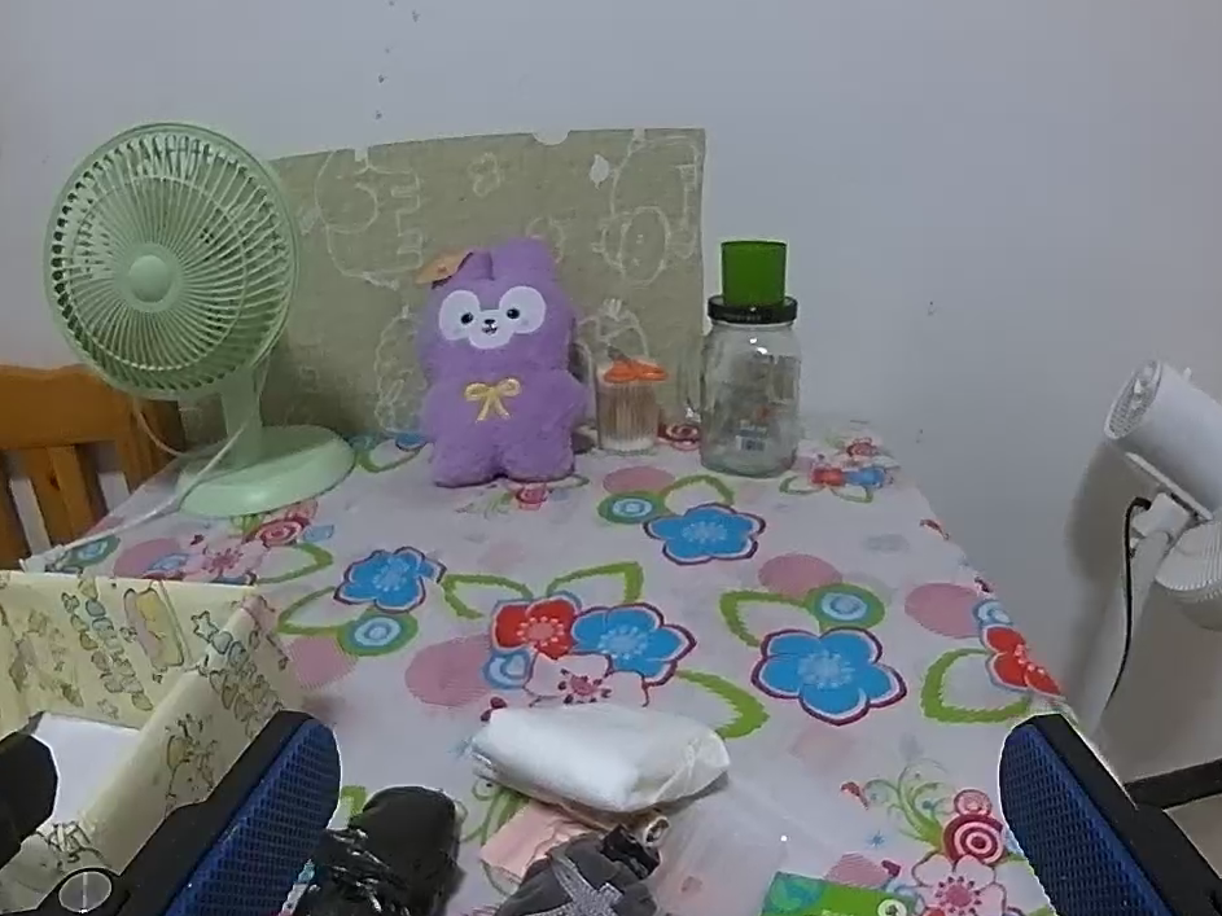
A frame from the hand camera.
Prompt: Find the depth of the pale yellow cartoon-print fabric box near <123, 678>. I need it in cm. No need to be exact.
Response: 32 cm or so.

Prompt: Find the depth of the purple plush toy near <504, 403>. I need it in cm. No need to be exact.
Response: 63 cm or so.

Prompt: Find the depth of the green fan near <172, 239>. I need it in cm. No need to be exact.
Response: 47 cm or so.

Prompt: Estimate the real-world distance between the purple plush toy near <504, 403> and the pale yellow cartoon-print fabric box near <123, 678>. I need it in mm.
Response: I get 376 mm.

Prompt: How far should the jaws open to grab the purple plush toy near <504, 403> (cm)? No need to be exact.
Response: Around 12 cm across.

